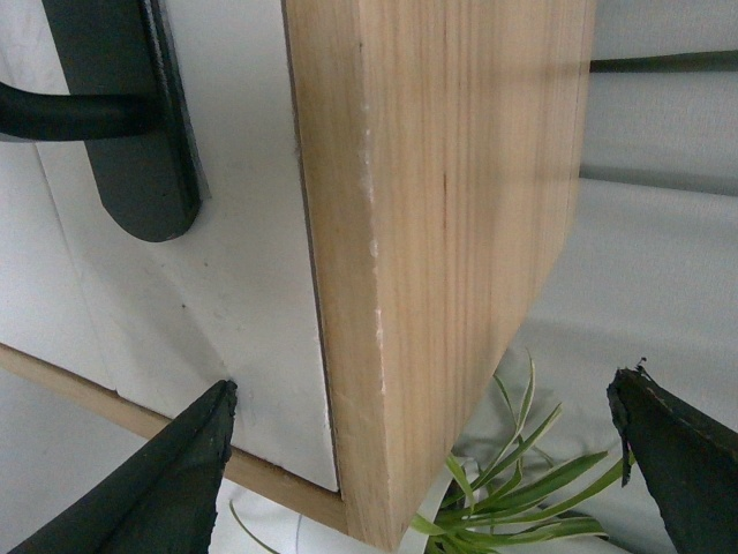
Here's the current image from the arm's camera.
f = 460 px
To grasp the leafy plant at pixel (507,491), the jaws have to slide right.
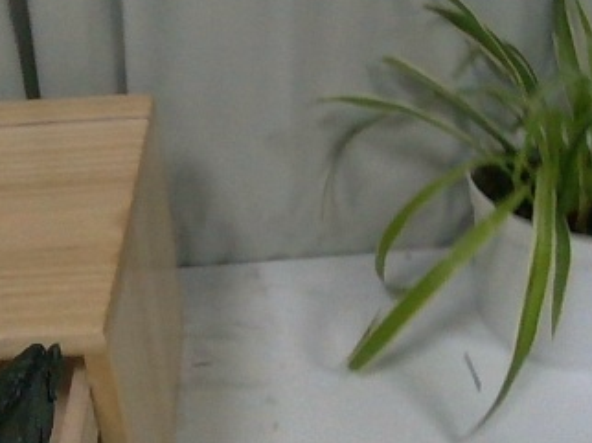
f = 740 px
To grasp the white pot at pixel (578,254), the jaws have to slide right.
